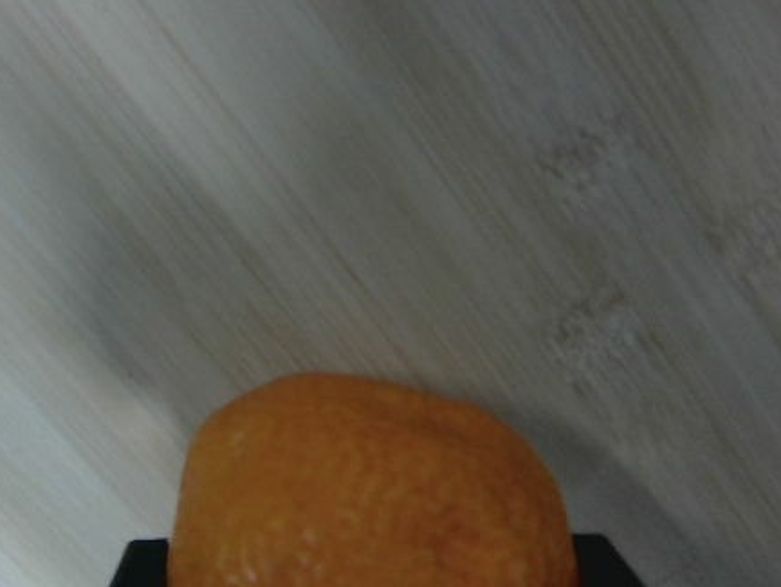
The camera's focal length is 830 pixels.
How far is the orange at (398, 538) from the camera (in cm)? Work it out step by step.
True span ≈ 6.5 cm
Endpoints: (174, 538), (569, 538)
Apparent span = 569 - 174 = 395 px
Depth = focal length × true span / apparent span = 830 × 6.5 / 395 = 13.7 cm
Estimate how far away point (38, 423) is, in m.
0.177
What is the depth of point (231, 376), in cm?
17.1
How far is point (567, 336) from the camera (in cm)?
16.6
